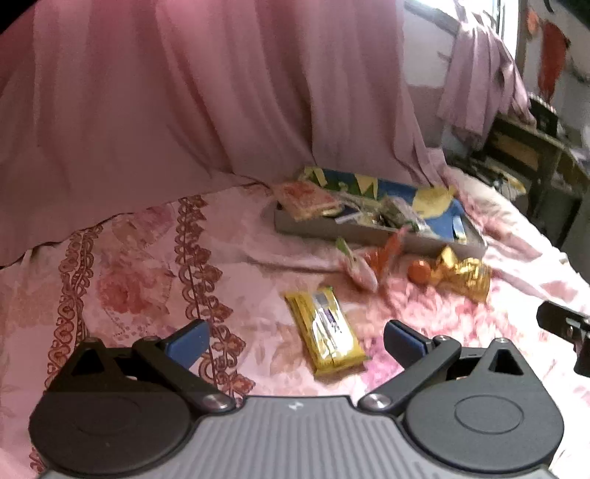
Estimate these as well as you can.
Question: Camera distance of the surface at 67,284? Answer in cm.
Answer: The camera is 26.1 cm from the surface at 67,284.

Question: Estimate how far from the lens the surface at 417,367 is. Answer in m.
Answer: Estimated at 0.074 m.

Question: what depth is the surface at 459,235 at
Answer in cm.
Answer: Looks like 44.8 cm.

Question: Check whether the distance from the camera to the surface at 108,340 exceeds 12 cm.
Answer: yes

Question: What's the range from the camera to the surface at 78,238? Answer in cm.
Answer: Its depth is about 32.1 cm.

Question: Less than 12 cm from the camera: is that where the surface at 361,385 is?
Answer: no

